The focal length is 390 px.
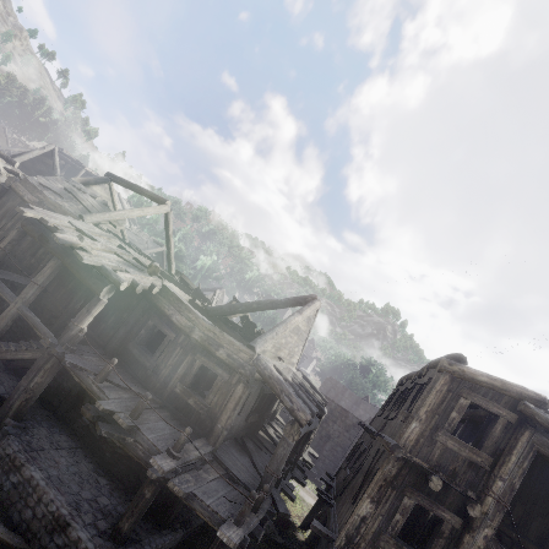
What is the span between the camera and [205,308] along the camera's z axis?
1770 cm

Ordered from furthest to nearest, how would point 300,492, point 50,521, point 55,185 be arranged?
point 300,492, point 55,185, point 50,521

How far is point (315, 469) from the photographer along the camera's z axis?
29.9 m

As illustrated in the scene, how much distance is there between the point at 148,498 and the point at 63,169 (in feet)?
152

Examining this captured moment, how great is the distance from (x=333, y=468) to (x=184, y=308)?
75.6 feet

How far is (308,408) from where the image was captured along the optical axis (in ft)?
46.1

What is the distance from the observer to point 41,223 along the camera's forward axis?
13.0 m

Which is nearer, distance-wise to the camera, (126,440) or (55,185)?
(126,440)

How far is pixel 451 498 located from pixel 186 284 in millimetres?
15408

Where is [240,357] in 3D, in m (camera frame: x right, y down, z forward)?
(-1.14, 2.66, 12.70)

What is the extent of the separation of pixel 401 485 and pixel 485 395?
124 inches

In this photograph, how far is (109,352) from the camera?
13391 mm

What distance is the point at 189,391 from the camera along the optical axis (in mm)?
12543

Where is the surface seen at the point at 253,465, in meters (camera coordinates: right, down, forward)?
(-0.79, 6.45, 13.54)

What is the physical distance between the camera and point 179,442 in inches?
399

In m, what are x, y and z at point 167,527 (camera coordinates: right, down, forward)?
(-3.20, 7.44, 11.63)

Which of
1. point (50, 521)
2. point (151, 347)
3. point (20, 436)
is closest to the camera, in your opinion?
point (50, 521)

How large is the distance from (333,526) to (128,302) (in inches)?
379

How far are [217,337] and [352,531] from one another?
642 cm

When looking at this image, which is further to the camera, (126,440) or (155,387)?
(155,387)

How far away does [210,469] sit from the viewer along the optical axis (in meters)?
11.2

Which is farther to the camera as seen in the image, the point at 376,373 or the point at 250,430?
the point at 376,373

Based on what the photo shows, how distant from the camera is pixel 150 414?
37.4 ft
